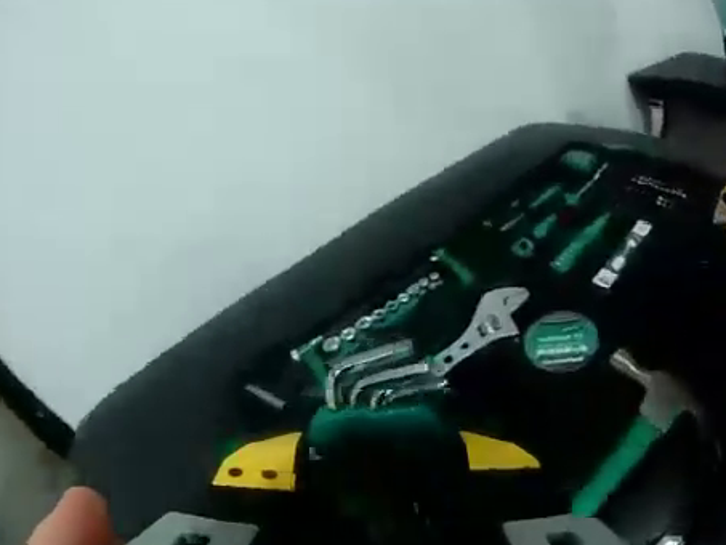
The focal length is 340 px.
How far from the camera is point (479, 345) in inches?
8.98

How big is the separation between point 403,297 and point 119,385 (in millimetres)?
553

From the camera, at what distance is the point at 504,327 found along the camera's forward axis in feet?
0.753

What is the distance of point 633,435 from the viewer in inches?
4.91

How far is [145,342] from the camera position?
49.2 centimetres

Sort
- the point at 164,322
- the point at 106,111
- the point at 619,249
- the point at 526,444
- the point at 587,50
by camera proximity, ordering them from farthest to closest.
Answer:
the point at 587,50, the point at 164,322, the point at 106,111, the point at 619,249, the point at 526,444

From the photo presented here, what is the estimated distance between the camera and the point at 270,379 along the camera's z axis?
0.291 metres

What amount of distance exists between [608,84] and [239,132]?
1060mm

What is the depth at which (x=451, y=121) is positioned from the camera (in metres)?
0.585

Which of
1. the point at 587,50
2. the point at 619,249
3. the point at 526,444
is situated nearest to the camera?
the point at 526,444

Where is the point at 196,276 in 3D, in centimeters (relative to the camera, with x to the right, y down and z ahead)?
(-26.8, 0.4, 50.1)

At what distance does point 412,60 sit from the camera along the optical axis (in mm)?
509

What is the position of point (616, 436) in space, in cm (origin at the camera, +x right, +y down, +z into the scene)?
(13.7, 8.8, 13.0)

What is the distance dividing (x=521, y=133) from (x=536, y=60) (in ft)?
0.738

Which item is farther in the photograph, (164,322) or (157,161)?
(164,322)

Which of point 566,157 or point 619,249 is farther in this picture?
point 566,157

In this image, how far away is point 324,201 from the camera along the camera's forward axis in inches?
21.63

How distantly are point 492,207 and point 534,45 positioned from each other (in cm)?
55.8

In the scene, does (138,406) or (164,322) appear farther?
(164,322)

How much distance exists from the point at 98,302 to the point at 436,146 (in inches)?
25.82

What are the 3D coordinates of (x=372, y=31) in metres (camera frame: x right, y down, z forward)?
(0.012, -0.402, 0.463)

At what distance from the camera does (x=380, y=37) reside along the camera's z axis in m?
0.471

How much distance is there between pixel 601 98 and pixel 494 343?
3.290ft
